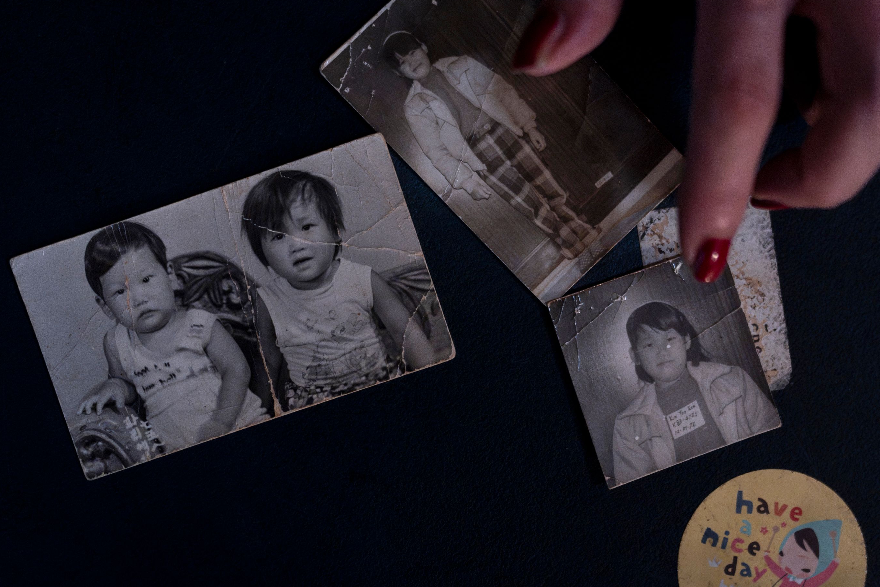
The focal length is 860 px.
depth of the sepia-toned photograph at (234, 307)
20.6 centimeters

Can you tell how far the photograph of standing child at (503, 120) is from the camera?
20.7 centimeters

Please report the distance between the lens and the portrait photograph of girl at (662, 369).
21.3 centimeters

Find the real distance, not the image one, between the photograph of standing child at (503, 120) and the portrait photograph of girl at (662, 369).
7.2 centimeters

